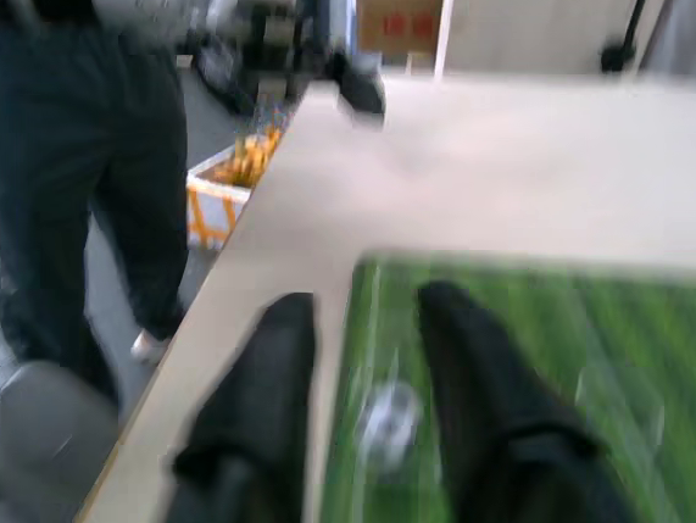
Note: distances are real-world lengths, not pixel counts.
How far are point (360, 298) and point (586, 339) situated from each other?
11.0 centimetres

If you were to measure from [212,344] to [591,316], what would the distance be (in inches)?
7.26

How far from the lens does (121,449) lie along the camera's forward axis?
18.1cm

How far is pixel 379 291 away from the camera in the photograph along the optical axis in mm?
251

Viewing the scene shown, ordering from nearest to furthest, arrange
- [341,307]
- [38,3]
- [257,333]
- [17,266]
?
[257,333]
[341,307]
[38,3]
[17,266]

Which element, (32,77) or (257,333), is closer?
(257,333)

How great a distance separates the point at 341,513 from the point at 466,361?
116mm

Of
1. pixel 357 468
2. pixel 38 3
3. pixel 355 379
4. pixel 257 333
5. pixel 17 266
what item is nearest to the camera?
pixel 257 333

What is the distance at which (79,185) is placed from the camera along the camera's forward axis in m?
0.62

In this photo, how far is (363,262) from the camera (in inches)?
10.79

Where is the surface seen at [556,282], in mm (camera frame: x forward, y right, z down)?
(257, 112, 11)

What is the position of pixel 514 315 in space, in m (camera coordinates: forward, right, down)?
(0.236, 0.082, 0.026)

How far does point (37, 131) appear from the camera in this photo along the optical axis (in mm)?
545

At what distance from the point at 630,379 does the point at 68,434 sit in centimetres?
33.7

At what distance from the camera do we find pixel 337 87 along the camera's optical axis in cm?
31.5

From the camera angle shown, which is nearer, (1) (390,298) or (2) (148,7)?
(1) (390,298)

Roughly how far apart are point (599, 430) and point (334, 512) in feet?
0.33

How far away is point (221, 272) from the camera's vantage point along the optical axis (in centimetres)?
27.0

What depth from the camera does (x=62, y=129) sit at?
566mm

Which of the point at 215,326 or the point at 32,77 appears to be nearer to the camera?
the point at 215,326

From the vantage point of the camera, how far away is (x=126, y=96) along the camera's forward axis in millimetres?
627

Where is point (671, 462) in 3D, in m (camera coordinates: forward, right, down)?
(0.173, 0.118, 0.073)

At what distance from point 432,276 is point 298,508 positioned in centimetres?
20.0
